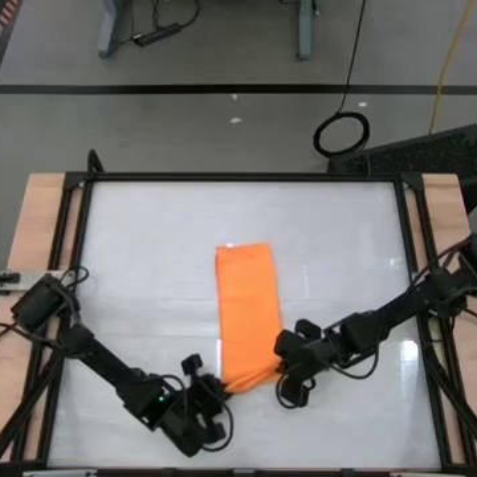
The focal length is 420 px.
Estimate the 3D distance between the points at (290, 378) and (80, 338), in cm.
42.1
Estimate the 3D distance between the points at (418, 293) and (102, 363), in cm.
53.2
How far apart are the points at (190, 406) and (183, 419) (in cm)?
7.0
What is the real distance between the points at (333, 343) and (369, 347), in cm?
6.5
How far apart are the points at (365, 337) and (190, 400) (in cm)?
36.4
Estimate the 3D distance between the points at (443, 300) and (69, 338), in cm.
59.1
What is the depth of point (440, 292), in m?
0.66
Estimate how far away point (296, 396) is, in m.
0.83
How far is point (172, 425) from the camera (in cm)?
74.8
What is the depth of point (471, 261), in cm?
68.0
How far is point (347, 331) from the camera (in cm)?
77.7
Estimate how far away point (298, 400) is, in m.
0.84
